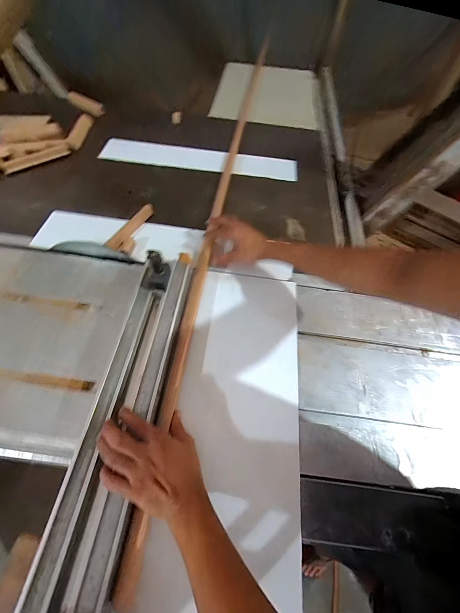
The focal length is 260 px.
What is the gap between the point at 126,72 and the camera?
1.262 meters

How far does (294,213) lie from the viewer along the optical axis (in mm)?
723

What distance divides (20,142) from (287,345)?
928mm

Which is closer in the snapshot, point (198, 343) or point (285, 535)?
point (285, 535)

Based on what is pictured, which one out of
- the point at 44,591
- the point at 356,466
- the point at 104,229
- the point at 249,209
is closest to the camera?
the point at 44,591

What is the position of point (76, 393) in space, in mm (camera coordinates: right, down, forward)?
(-259, 146, 433)

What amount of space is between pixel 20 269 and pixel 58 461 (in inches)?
15.40

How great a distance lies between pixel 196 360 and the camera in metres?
0.467

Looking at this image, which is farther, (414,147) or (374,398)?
(414,147)

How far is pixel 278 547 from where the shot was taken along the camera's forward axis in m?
0.348

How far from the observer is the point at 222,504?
0.362 m

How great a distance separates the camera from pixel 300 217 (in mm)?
724

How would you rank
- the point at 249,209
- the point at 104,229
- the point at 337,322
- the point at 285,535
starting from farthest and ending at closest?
the point at 249,209 > the point at 104,229 > the point at 337,322 > the point at 285,535

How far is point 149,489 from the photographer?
0.316 metres

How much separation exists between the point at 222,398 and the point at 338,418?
0.208 meters

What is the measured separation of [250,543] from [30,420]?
37.0cm

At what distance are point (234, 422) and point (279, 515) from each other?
5.36 inches

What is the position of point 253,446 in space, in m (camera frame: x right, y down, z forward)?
(0.038, 0.225, 0.412)

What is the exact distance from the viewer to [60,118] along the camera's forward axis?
62.26 inches

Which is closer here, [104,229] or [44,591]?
[44,591]

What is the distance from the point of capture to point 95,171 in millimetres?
754

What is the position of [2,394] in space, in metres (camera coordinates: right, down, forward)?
(-0.370, 0.143, 0.418)

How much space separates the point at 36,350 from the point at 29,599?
330mm
